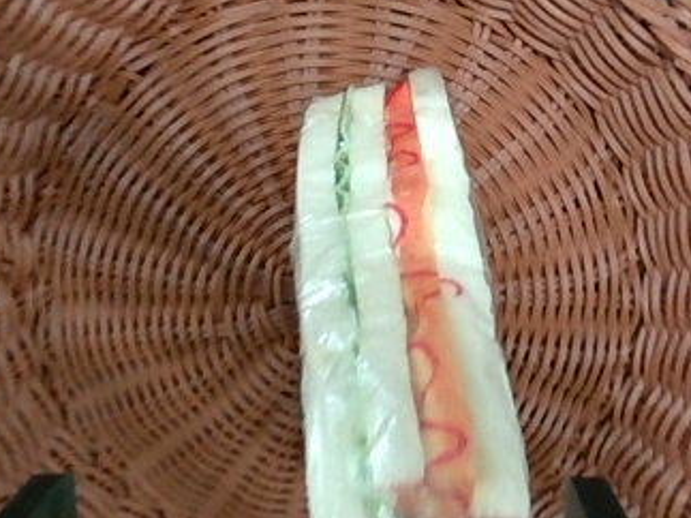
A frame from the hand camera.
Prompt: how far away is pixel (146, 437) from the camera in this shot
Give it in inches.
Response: 12.4 in

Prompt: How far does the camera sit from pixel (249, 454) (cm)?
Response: 31.0 cm

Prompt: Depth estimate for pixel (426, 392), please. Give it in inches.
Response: 7.8 in

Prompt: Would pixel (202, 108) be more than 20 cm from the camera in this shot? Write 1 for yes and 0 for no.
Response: 1

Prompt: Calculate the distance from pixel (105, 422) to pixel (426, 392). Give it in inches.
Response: 6.3 in

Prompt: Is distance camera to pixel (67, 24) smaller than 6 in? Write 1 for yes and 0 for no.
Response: 0

